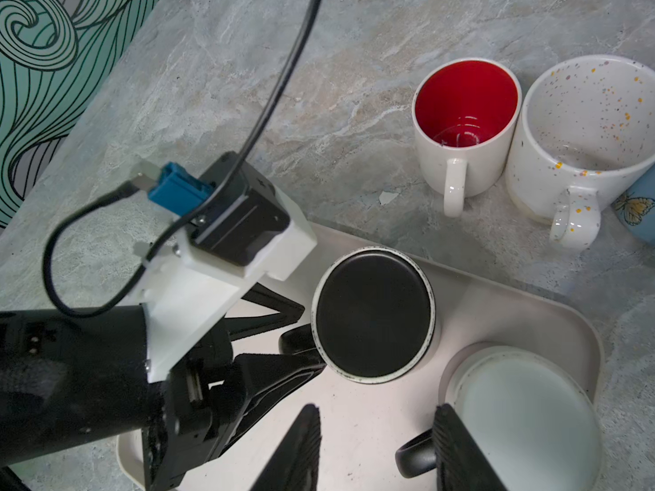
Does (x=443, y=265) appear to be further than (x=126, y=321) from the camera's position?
Yes

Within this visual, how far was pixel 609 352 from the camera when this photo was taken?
0.200 m

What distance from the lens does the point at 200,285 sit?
0.508 ft

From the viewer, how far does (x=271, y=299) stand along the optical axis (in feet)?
0.724

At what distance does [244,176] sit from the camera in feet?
0.444

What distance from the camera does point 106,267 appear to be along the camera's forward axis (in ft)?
1.411

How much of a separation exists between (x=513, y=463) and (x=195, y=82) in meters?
0.568

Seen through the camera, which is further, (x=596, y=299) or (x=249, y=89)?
(x=249, y=89)

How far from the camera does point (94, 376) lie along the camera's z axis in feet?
0.464

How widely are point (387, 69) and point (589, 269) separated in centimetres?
30.5

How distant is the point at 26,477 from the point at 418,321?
454 mm

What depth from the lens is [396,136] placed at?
334mm

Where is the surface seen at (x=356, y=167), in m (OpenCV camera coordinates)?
(0.036, -0.082, 0.340)

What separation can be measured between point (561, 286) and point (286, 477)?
26.2cm

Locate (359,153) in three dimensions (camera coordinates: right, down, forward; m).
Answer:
(0.040, -0.099, 0.344)

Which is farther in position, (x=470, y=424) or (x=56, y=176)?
(x=56, y=176)

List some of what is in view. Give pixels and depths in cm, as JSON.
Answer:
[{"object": "overturned white mug", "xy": [527, 425], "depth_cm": 13.0}, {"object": "red-lined mug", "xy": [467, 107], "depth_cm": 26.8}, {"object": "speckled mug", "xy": [596, 120], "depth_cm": 21.5}]

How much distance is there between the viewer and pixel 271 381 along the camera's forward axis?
0.169m
